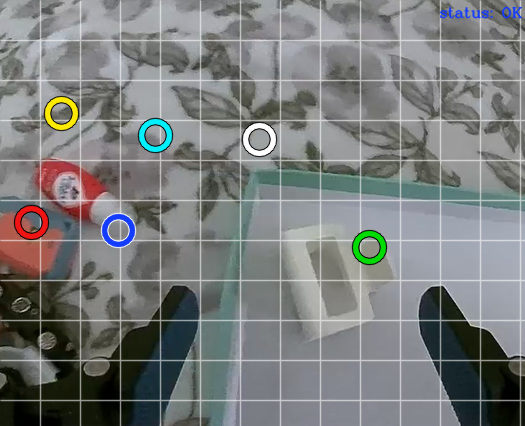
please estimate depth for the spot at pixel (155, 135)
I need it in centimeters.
Around 23.6 cm
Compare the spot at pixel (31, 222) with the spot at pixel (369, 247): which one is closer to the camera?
The spot at pixel (369, 247)
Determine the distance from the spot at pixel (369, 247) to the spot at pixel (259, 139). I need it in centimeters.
Around 10.2 cm
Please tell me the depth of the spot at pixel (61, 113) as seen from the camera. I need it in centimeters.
Around 24.7 cm
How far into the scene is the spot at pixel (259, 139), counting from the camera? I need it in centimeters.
Around 23.2 cm
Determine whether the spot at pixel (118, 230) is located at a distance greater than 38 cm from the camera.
No
